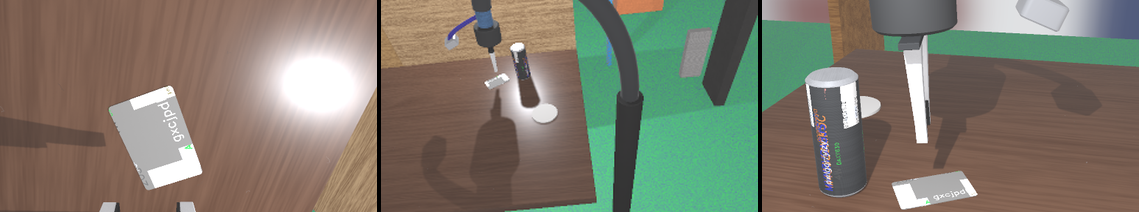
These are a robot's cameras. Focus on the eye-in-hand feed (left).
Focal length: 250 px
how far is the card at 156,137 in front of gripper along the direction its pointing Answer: 68 millimetres.
